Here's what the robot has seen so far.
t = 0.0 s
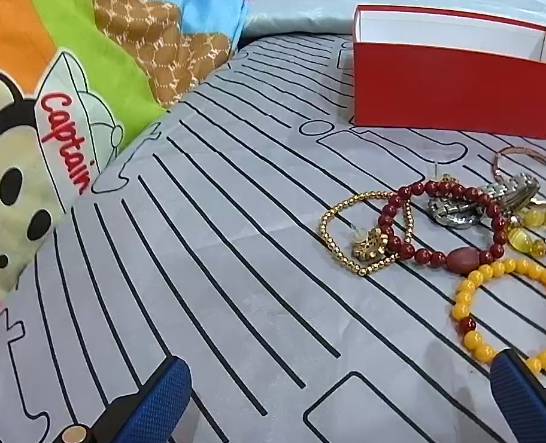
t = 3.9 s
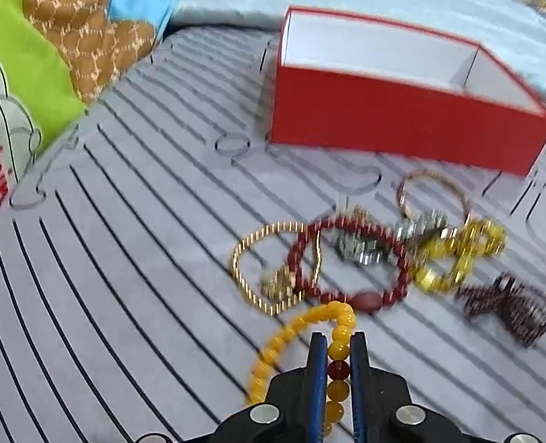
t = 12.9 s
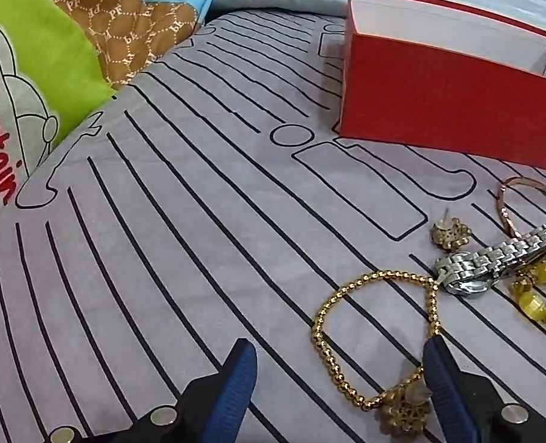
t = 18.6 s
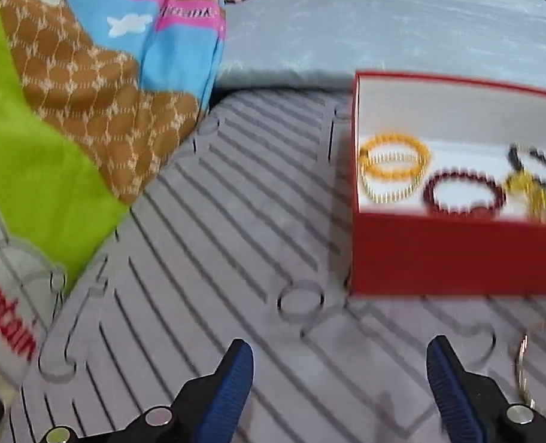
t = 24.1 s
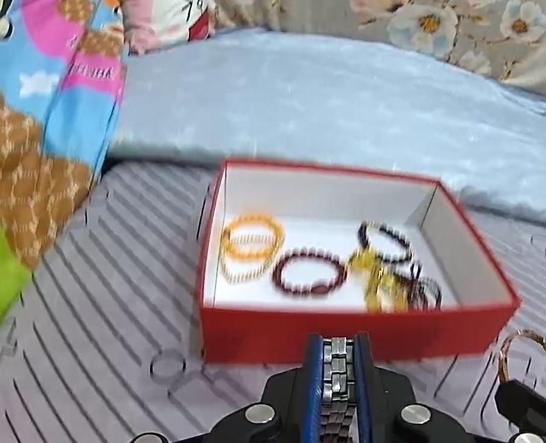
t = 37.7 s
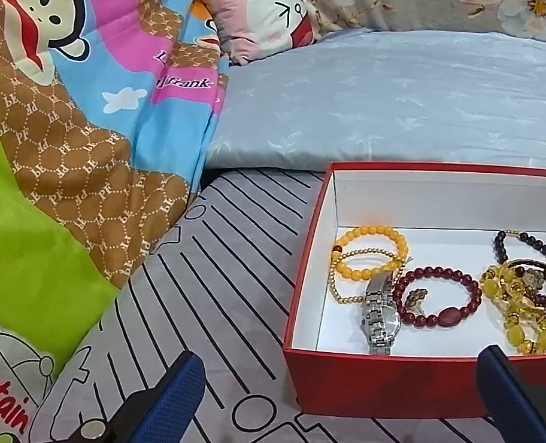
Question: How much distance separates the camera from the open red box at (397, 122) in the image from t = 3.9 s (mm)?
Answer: 251 mm

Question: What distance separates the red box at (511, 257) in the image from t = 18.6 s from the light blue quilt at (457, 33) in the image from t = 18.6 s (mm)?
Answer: 484 mm

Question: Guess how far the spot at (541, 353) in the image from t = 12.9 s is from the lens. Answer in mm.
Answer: 117 mm

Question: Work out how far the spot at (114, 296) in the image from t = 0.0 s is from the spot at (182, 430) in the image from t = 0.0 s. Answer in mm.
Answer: 84 mm

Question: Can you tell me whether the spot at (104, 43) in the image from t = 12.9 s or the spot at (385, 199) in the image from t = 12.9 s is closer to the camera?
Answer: The spot at (385, 199) in the image from t = 12.9 s

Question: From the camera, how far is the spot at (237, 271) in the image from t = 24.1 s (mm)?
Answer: 322 mm

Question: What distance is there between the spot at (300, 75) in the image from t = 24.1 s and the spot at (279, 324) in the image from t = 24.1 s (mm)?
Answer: 646 mm

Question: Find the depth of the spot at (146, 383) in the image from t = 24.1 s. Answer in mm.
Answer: 226 mm

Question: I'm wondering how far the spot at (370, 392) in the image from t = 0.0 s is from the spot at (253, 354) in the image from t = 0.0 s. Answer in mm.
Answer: 51 mm

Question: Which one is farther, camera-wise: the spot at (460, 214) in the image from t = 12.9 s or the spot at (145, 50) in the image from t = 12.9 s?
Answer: The spot at (145, 50) in the image from t = 12.9 s

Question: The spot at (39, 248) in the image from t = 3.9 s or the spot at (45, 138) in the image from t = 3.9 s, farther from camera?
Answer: The spot at (45, 138) in the image from t = 3.9 s

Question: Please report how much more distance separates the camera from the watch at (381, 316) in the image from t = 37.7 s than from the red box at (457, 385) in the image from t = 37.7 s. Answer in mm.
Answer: 83 mm

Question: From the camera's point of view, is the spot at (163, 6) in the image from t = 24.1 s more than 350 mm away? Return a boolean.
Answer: True

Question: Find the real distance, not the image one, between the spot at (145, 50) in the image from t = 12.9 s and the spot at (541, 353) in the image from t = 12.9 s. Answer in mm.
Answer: 431 mm

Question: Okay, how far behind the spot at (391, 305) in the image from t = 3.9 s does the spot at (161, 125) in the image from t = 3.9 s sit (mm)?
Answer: 104 mm

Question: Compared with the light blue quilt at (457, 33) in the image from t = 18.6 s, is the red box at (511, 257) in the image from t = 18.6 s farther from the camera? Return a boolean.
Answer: False

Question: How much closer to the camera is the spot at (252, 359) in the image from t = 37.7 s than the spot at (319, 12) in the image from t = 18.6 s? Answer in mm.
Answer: 357 mm

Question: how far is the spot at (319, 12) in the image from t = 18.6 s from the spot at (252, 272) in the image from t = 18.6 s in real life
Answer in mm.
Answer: 553 mm

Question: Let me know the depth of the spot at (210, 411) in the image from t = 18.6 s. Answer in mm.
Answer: 81 mm

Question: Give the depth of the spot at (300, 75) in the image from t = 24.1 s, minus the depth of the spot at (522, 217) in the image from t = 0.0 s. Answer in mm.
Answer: 570 mm

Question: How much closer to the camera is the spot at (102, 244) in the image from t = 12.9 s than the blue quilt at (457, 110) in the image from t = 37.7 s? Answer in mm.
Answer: 282 mm

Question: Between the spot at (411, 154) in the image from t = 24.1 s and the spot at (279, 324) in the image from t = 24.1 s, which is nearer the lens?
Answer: The spot at (279, 324) in the image from t = 24.1 s

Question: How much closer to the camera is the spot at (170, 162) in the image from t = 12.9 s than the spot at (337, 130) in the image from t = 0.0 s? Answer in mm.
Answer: 64 mm

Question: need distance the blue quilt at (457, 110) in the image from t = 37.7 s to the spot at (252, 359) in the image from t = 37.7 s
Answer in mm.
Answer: 419 mm

